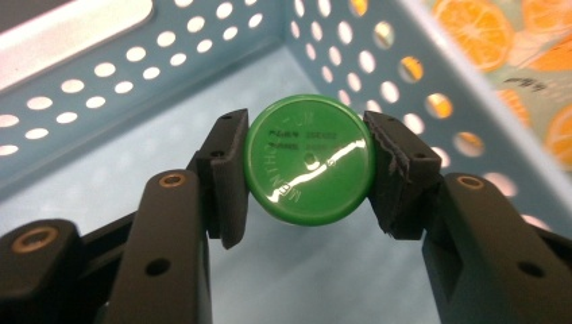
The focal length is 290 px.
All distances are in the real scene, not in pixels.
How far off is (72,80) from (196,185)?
9.3 centimetres

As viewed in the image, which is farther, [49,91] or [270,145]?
[49,91]

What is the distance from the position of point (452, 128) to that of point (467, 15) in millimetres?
128

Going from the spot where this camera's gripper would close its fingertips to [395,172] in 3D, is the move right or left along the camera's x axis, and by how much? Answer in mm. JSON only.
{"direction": "right", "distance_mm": 24}

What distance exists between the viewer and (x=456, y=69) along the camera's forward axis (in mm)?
83

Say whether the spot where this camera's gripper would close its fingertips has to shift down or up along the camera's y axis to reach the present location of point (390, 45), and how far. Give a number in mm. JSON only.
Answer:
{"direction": "up", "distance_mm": 35}

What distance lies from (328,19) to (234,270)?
0.123 m

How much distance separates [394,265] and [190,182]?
119mm

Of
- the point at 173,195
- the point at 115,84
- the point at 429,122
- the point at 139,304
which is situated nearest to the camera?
the point at 139,304

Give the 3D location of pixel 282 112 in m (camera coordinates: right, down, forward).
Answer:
(-0.001, -0.014, 0.081)

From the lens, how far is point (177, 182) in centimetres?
7.2

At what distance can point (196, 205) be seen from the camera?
0.065 meters

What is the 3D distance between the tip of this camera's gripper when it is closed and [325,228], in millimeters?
60

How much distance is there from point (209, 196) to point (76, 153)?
0.122 metres

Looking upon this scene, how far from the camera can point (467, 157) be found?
0.095 m

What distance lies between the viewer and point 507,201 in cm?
6.5

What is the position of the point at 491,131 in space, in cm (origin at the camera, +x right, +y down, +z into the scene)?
(5.8, -0.9, 8.2)

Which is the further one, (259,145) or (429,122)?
(429,122)

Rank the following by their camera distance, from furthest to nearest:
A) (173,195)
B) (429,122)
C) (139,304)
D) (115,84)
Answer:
(115,84), (429,122), (173,195), (139,304)

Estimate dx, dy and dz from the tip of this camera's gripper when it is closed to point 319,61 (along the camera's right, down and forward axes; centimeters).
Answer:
(1.2, -4.6, 3.9)

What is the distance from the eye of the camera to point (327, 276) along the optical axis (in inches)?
5.74

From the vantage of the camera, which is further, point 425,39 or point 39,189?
point 39,189

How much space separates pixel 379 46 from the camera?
0.104m

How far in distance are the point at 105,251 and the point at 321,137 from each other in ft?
0.197

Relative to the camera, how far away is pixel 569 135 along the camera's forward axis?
137mm

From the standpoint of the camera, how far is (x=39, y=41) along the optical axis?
0.170m

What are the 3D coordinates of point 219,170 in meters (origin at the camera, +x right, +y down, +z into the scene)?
(-0.016, 0.002, 0.072)
